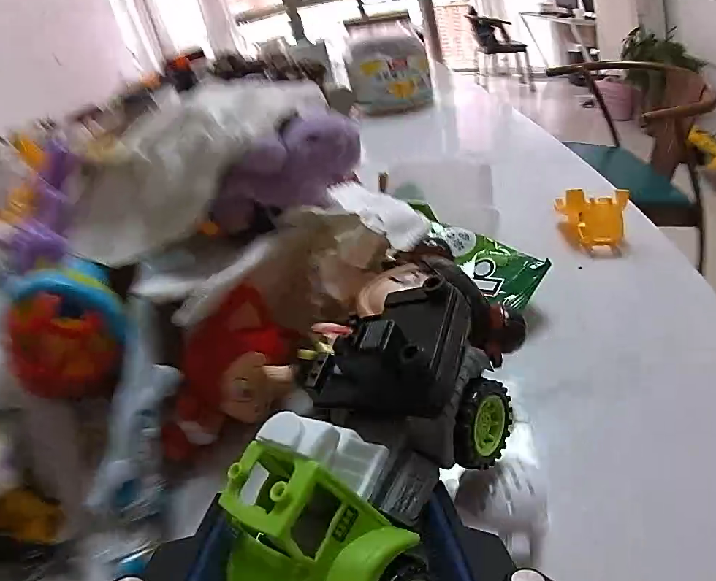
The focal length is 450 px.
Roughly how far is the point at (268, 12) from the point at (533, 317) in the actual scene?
~467 cm
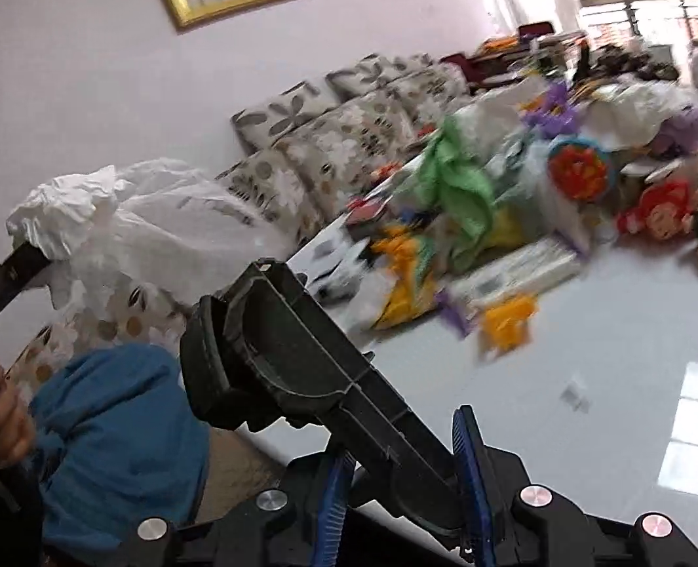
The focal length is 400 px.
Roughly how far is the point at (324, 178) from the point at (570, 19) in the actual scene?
~370 cm
